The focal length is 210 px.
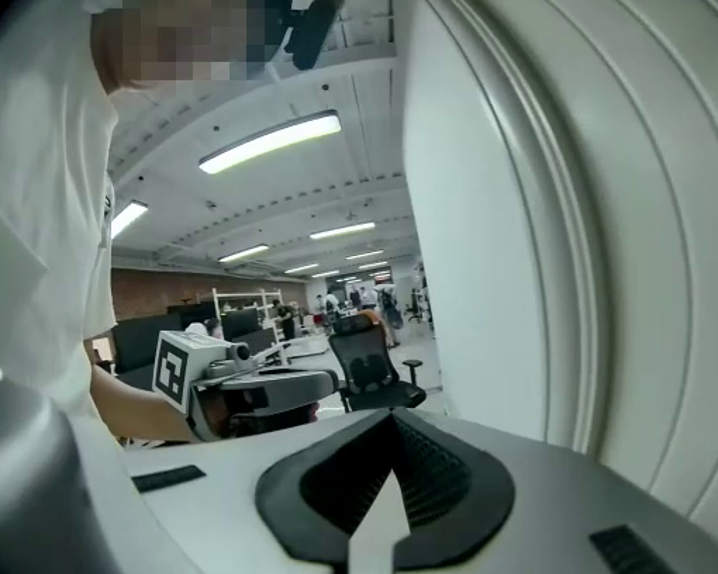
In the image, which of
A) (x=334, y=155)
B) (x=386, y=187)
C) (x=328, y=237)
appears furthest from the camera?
(x=328, y=237)

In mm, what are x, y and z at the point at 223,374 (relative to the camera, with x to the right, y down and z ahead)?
(-143, 87, 195)

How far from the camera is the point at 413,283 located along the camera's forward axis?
3.964 metres

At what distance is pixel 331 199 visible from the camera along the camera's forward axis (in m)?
3.251

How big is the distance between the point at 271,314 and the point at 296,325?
1.906 ft

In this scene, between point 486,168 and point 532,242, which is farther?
point 486,168

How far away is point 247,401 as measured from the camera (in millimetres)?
168

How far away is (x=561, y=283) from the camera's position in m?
0.256

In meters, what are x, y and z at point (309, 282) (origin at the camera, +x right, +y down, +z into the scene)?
(-1.039, -0.108, 4.447)

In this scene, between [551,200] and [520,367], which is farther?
[520,367]

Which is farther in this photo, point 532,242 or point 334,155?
point 334,155

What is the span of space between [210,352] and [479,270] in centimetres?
69.0

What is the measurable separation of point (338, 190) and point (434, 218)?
250.7cm

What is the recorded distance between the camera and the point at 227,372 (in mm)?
202

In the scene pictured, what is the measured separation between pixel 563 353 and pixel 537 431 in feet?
0.733

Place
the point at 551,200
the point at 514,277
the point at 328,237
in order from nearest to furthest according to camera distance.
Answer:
the point at 551,200, the point at 514,277, the point at 328,237

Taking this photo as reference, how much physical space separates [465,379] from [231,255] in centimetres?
479.0

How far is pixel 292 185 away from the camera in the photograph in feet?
9.538

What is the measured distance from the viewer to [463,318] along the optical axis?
87.1cm

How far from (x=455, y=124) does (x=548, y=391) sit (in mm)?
762

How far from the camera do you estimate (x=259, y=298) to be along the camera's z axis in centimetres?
436.9

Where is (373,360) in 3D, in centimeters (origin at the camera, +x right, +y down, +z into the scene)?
(11.6, 62.2, 172.3)

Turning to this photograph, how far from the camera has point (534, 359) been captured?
1.126 feet
